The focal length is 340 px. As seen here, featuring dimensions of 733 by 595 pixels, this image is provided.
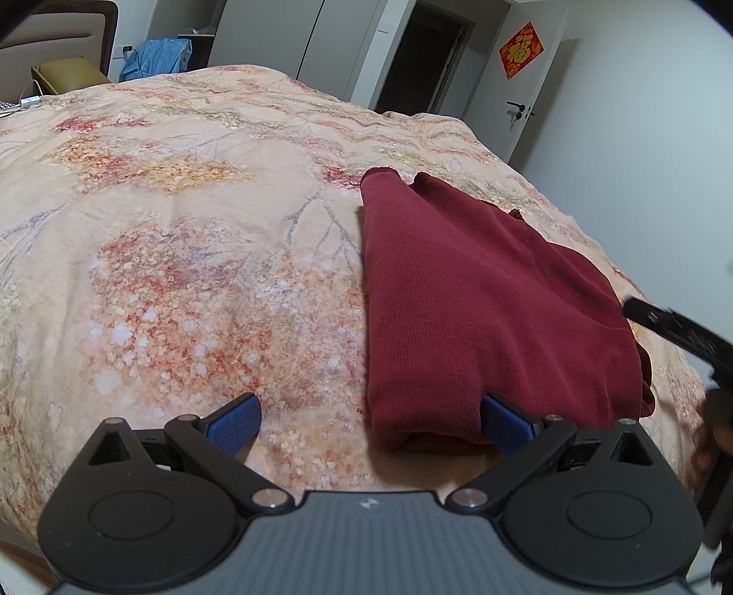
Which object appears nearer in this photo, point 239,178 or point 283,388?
point 283,388

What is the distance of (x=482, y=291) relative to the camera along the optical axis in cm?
17.9

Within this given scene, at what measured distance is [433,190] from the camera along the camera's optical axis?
0.30 metres

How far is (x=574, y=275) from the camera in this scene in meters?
0.27

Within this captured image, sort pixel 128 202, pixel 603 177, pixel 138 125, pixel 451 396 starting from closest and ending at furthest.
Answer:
pixel 451 396, pixel 128 202, pixel 138 125, pixel 603 177

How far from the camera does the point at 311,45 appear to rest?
82.33 inches

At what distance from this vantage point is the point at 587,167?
5.662 ft

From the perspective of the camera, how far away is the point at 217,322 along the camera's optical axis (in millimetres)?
163

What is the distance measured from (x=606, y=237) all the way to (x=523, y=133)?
138.1 cm

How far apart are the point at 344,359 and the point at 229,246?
0.11 metres

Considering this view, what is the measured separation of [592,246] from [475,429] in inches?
23.94

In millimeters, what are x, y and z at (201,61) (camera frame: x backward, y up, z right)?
(-2078, 2261, -1495)

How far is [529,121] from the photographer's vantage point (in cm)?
231.6

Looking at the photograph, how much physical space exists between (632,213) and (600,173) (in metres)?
0.40

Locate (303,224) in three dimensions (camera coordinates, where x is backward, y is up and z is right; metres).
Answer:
(-0.272, 0.077, -0.055)

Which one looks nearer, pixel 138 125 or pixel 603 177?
pixel 138 125

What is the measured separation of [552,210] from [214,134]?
27.71 inches

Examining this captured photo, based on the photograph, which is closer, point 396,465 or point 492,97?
point 396,465

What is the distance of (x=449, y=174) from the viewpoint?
0.60m

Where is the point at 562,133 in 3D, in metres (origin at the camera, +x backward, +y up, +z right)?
(-1.943, 1.353, 1.413)

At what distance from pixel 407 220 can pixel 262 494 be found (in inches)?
7.41

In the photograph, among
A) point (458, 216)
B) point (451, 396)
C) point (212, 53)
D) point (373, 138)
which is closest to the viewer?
point (451, 396)

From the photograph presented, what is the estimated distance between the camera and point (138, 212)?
20.4 cm
